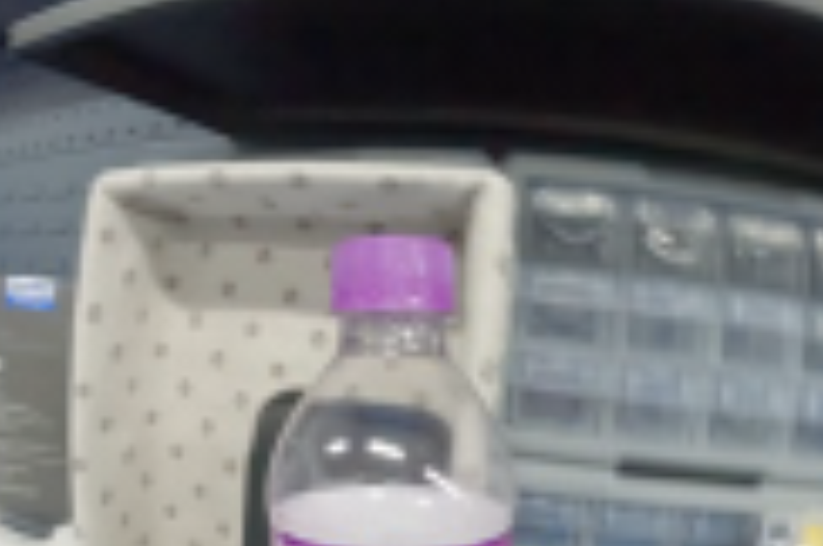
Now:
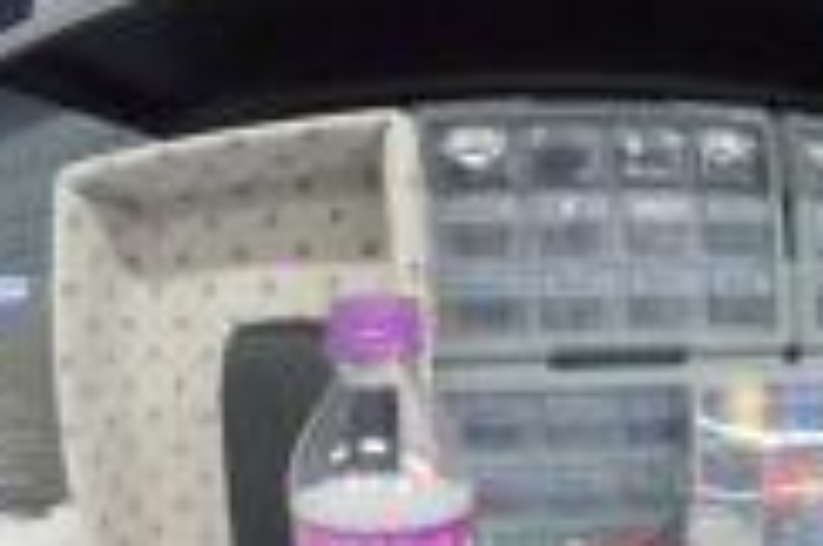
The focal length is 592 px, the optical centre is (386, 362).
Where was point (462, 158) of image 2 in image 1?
[558, 226]
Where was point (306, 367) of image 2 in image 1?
hidden
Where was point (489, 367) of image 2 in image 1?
[550, 465]
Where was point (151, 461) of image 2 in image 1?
[167, 499]
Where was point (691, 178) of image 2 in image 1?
[803, 286]
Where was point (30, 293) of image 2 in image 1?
[57, 299]
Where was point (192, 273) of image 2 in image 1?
[236, 307]
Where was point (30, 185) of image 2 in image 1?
[82, 164]
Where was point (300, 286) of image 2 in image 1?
hidden
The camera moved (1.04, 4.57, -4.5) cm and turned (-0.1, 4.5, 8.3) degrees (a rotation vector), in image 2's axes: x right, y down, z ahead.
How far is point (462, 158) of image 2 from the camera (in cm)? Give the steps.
In image 1: (558, 226)
Lens distortion: too large to triangulate
Estimated depth ≈ 39.1 cm
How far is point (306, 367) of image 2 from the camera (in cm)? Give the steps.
In image 1: hidden, so can't triangulate
Estimated depth ≈ 32.8 cm
